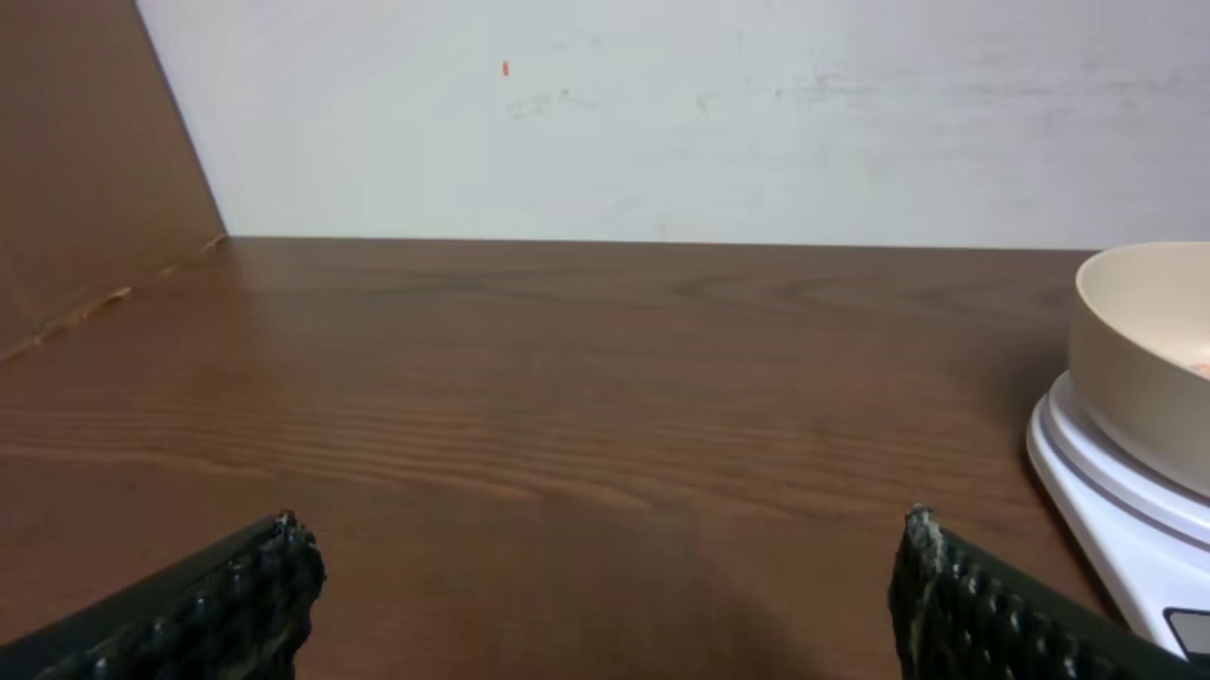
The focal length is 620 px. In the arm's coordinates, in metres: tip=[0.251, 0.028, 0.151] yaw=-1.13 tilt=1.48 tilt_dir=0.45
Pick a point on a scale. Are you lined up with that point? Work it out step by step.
Scale: at (1137, 518)
Where the gripper would land if lowered straight down: below the picture
Gap right in the picture ≈ 0.227 m
Gap up in the picture ≈ 0.126 m
Picture right, in the arm's axes = (cos(yaw), sin(yaw)) = (cos(-1.13), sin(-1.13)) = (0.427, -0.904)
Picture up, in the arm's axes = (-sin(yaw), cos(yaw)) = (0.904, 0.427)
Move = gap right * picture right + gap up * picture up = 0.227 * (0.427, -0.904) + 0.126 * (0.904, 0.427) = (0.211, -0.151) m
Target = tip + move = (0.251, 0.028) + (0.211, -0.151) = (0.462, -0.123) m
Length of the move = sqrt(0.211^2 + (-0.151)^2) = 0.259 m
Lined up (within 0.02 m)? 0.259 >= 0.02, so no
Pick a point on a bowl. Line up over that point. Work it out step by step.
Bowl: at (1131, 357)
Where the gripper would land if lowered straight down: below the picture
Gap right in the picture ≈ 0.210 m
Gap up in the picture ≈ 0.146 m
Picture right, in the arm's axes = (cos(yaw), sin(yaw)) = (cos(-1.13), sin(-1.13)) = (0.427, -0.904)
Picture up, in the arm's axes = (-sin(yaw), cos(yaw)) = (0.904, 0.427)
Move = gap right * picture right + gap up * picture up = 0.210 * (0.427, -0.904) + 0.146 * (0.904, 0.427) = (0.222, -0.127) m
Target = tip + move = (0.251, 0.028) + (0.222, -0.127) = (0.473, -0.099) m
Length of the move = sqrt(0.222^2 + (-0.127)^2) = 0.256 m
Lined up already (within 0.02 m)? 0.256 >= 0.02, so no
